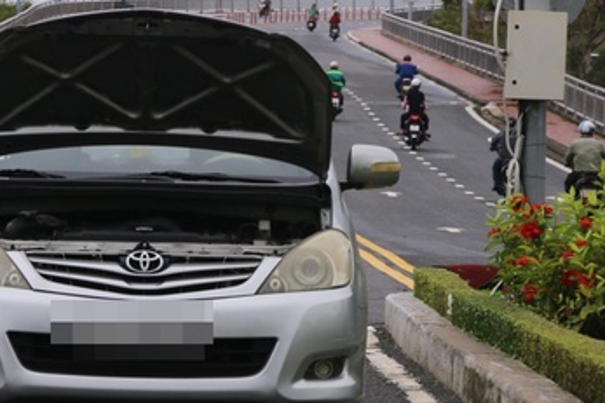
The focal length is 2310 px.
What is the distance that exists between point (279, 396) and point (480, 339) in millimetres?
4420

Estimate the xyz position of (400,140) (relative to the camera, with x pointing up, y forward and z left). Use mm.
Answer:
(1395, 52879, -2235)

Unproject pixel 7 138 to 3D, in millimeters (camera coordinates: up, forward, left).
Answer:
(259, 9546, 1217)

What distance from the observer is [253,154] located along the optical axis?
960cm

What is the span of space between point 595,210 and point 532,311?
2.82ft

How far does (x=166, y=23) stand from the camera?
954 cm

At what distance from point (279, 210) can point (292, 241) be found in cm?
17

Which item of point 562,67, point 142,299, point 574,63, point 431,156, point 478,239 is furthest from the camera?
point 574,63

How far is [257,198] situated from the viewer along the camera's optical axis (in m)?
8.95

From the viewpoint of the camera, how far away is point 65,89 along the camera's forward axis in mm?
9789

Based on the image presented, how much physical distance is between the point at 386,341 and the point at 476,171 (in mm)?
30171

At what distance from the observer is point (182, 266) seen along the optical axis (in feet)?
28.2

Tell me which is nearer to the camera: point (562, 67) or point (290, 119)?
point (290, 119)

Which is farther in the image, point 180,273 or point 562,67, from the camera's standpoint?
point 562,67

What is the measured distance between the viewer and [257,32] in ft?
31.3

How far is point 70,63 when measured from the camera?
31.8 feet

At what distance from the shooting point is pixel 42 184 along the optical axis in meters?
8.86

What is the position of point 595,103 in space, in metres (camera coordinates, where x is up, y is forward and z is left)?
(2.33, 55.22, -7.00)

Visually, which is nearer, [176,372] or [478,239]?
[176,372]

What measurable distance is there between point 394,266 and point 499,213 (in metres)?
9.27

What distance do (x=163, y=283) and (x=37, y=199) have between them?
0.70 m

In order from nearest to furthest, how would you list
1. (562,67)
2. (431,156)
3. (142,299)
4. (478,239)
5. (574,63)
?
1. (142,299)
2. (562,67)
3. (478,239)
4. (431,156)
5. (574,63)

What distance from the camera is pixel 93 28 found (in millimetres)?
9524
